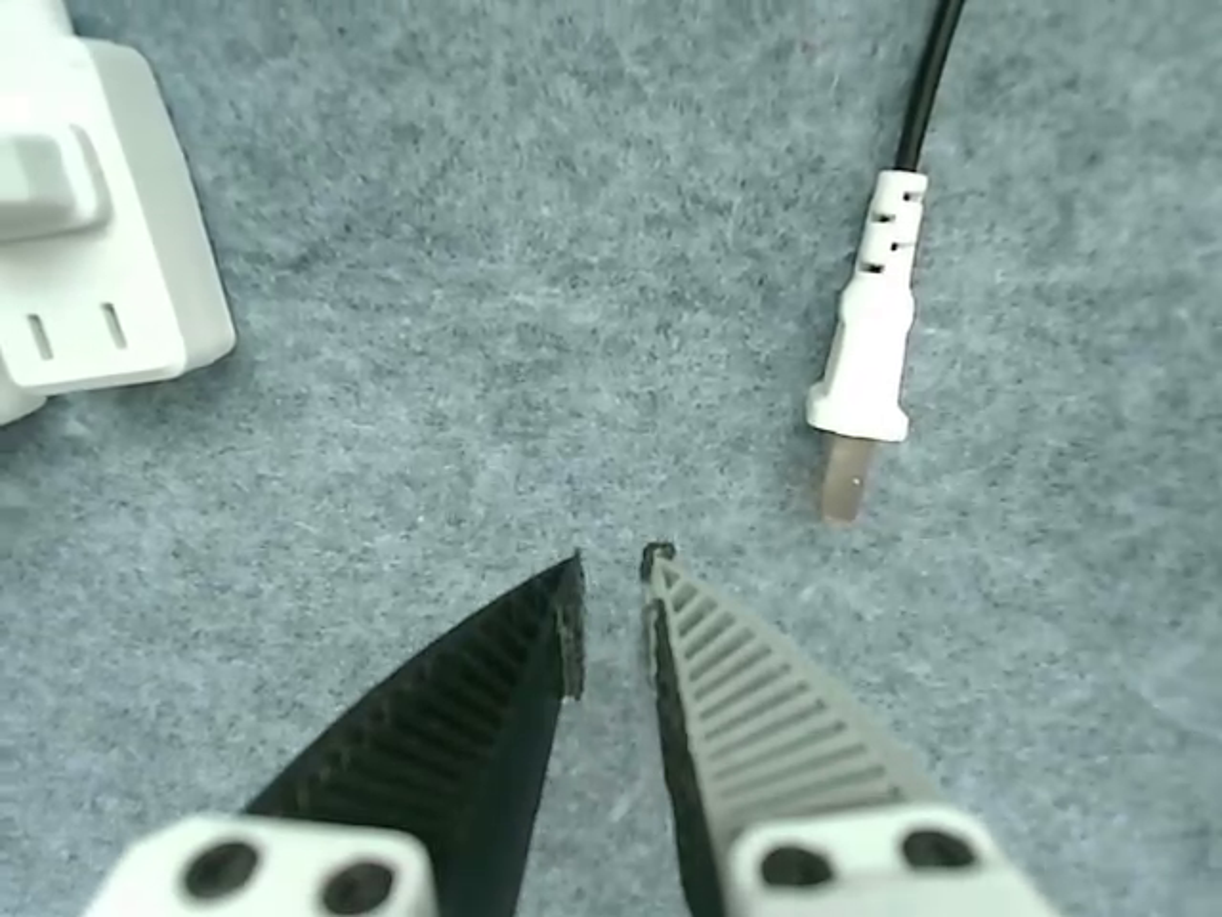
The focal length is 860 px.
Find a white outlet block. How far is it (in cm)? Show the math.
Position in the image: (94, 247)
Edges: (118, 46), (118, 384)
Apparent span = 384 - 46 = 338 px
True span: about 4.9 cm
Depth = focal length * true span / apparent span = 860 * 4.9 / 338 = 12.5 cm
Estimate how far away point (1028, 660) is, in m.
0.165
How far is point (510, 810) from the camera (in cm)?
9.7
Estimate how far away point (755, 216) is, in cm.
13.6
